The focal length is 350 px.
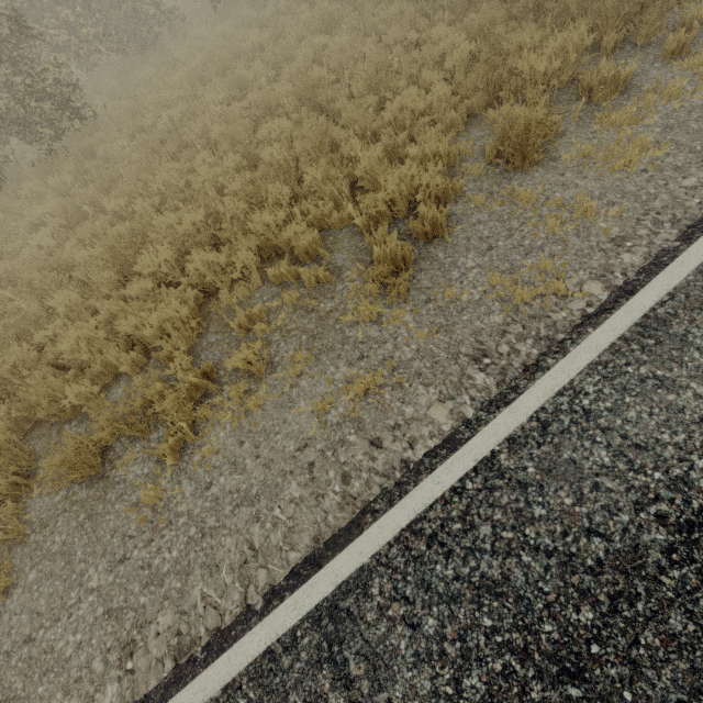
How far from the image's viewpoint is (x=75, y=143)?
9414mm

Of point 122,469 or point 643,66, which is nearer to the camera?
point 122,469

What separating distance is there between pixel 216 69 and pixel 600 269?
11.2m

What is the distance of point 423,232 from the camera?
433 centimetres

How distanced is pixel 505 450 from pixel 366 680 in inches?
71.2

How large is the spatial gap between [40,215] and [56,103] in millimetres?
2948

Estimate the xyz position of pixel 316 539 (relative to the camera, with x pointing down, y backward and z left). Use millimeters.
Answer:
(1562, -2914, 287)

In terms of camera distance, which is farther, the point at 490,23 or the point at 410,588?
the point at 490,23

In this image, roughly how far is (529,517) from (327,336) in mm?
2593

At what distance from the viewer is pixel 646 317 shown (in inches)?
119

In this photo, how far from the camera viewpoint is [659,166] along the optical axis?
406 centimetres

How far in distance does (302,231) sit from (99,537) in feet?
13.8

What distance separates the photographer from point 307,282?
4473 millimetres

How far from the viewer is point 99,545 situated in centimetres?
347

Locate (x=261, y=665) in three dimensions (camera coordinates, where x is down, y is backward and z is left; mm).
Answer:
(2201, -2467, 628)

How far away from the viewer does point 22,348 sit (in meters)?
5.09

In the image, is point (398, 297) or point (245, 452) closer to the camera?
point (245, 452)

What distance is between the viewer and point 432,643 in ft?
7.39

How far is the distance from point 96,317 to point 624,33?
29.8 feet

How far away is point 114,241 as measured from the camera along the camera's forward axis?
6285mm

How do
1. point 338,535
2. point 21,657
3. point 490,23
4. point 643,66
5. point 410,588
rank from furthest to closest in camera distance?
point 490,23
point 643,66
point 21,657
point 338,535
point 410,588

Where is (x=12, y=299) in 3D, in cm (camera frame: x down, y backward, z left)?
(-99, -666, 642)

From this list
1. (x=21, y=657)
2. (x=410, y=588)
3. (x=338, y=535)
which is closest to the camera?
(x=410, y=588)
